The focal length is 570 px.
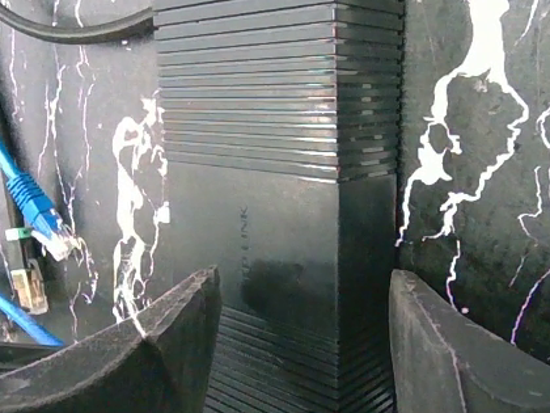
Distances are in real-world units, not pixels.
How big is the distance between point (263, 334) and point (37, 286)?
192 millimetres

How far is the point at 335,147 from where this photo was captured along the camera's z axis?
12.7 cm

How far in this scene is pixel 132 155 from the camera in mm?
230

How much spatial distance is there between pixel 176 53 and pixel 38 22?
12.2 centimetres

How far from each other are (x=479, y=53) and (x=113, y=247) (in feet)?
0.585

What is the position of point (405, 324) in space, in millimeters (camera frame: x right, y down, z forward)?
(27, 24, 115)

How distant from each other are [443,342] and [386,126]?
0.064 m

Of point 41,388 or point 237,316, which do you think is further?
point 237,316

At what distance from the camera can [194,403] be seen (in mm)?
121

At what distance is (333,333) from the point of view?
0.136 meters

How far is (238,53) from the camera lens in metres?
0.144

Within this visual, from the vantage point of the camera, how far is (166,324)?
4.08 inches

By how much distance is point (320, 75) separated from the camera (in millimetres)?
127

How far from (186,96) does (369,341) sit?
8.3cm

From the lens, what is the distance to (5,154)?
0.282 m

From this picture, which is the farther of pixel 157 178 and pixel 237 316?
pixel 157 178

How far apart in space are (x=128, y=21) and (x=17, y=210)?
0.139 m

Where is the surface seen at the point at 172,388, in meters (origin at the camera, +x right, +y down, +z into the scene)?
(-0.018, 0.033, 0.104)

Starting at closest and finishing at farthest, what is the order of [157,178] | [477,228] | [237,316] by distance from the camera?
[477,228] < [237,316] < [157,178]

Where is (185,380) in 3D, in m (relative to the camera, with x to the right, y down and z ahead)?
(-0.017, 0.034, 0.114)

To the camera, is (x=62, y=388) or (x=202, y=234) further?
(x=202, y=234)

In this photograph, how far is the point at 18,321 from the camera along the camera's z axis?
0.312m

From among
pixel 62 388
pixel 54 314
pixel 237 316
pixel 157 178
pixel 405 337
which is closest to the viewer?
pixel 62 388
